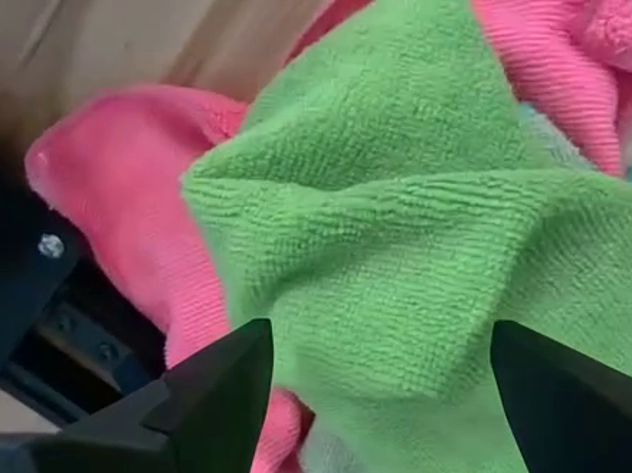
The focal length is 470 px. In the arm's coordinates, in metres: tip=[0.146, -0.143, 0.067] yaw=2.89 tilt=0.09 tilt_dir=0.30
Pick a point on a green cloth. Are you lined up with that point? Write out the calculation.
Green cloth: pixel (405, 229)
Going straight down, the gripper lands at: (388, 333)
Error right in the image: about 0.003 m
Error up in the image: about 0.024 m
Image right, in the arm's axes = (cos(yaw), sin(yaw)) = (cos(2.89), sin(2.89)) = (-0.969, 0.249)
Image up, in the arm's axes = (-sin(yaw), cos(yaw)) = (-0.249, -0.969)
Move = error right * image right + error up * image up = 0.003 * (-0.969, 0.249) + 0.024 * (-0.249, -0.969) = (-0.009, -0.023) m
Goal = tip + move = (0.146, -0.143) + (-0.009, -0.023) = (0.137, -0.166) m
Length of the move = sqrt((-0.009)^2 + (-0.023)^2) = 0.025 m
Lined up (within 0.02 m)? 0.025 >= 0.02, so no
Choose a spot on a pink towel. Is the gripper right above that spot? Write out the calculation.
Pink towel: pixel (567, 43)
Going straight down, the gripper lands at: (388, 333)
Error right in the image: about 0.052 m
Error up in the image: about 0.067 m
Image right, in the arm's axes = (cos(yaw), sin(yaw)) = (cos(2.89), sin(2.89)) = (-0.969, 0.249)
Image up, in the arm's axes = (-sin(yaw), cos(yaw)) = (-0.249, -0.969)
Move = error right * image right + error up * image up = 0.052 * (-0.969, 0.249) + 0.067 * (-0.249, -0.969) = (-0.067, -0.052) m
Goal = tip + move = (0.146, -0.143) + (-0.067, -0.052) = (0.079, -0.195) m
Length of the move = sqrt((-0.067)^2 + (-0.052)^2) = 0.085 m
Lined up (within 0.02 m)? 0.085 >= 0.02, so no
